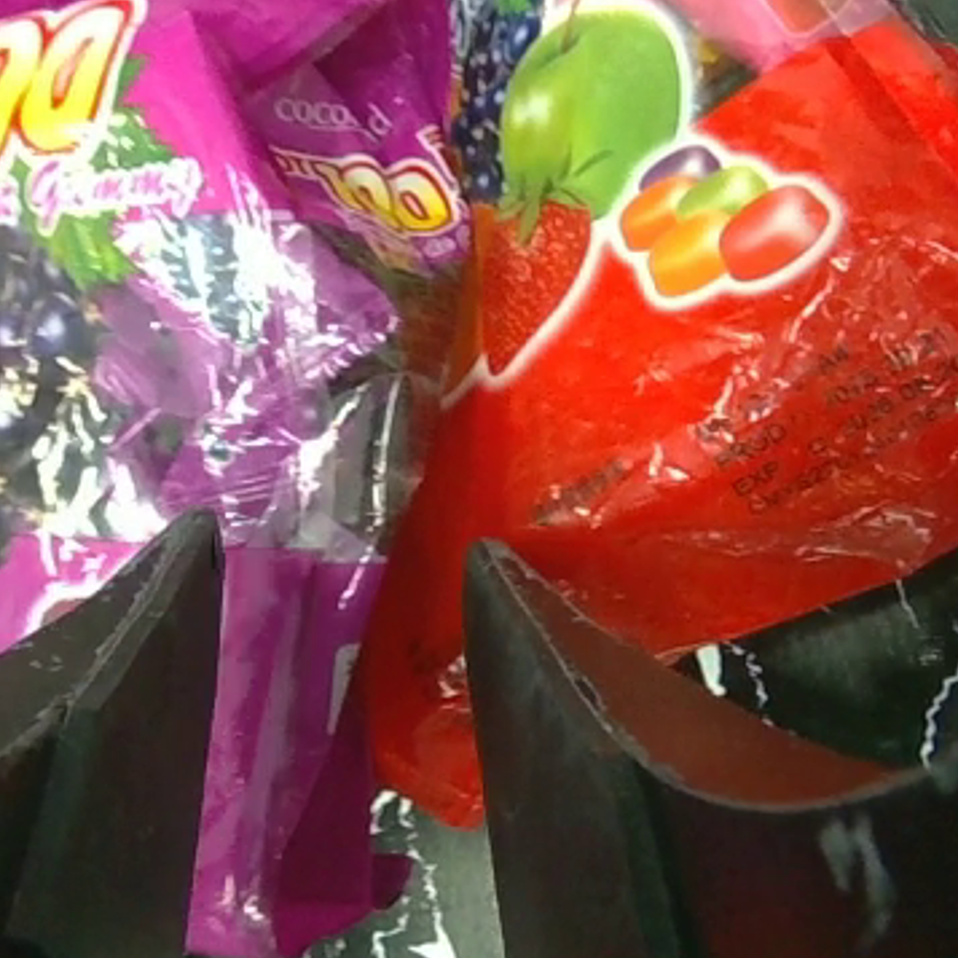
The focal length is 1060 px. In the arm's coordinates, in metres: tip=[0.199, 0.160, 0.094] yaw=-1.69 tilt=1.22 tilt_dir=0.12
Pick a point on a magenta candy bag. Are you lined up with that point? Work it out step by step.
Magenta candy bag: pixel (79, 326)
Where the gripper would land, going straight down: (331, 567)
Offset right in the image: about -0.036 m
Offset up in the image: about 0.039 m
Image right, in the arm's axes = (cos(yaw), sin(yaw)) = (cos(-1.69), sin(-1.69)) = (-0.119, -0.993)
Image up, in the arm's axes = (-sin(yaw), cos(yaw)) = (0.993, -0.119)
Move = offset right * image right + offset up * image up = -0.036 * (-0.119, -0.993) + 0.039 * (0.993, -0.119) = (0.043, 0.031) m
Goal = tip + move = (0.199, 0.160) + (0.043, 0.031) = (0.242, 0.191) m
Length of the move = sqrt(0.043^2 + 0.031^2) = 0.053 m
Lined up (within 0.02 m)? 0.053 >= 0.02, so no
